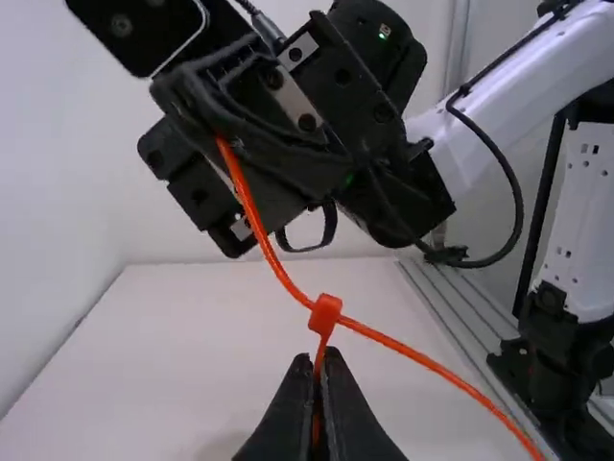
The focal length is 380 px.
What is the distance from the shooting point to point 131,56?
15.7 centimetres

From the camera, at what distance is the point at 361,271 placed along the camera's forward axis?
0.91 metres

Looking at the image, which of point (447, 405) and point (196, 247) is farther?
point (196, 247)

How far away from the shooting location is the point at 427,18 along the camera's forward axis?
789mm

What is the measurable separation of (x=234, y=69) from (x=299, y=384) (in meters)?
0.10

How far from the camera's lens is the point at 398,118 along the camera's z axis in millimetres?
153

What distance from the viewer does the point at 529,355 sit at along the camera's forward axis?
53.8cm

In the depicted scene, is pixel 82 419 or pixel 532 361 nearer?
pixel 532 361

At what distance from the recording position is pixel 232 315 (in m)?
0.73

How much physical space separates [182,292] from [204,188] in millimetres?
692

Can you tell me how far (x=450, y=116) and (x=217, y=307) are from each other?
61.2cm

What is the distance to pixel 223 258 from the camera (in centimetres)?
95.2

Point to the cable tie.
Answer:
(326,314)

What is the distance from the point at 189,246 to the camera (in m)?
0.93

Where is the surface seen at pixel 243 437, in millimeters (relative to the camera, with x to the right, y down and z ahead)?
(-87, 246, 450)

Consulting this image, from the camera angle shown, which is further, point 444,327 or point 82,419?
point 444,327

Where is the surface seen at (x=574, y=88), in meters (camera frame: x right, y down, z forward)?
(0.194, -0.109, 0.278)

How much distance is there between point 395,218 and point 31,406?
572mm
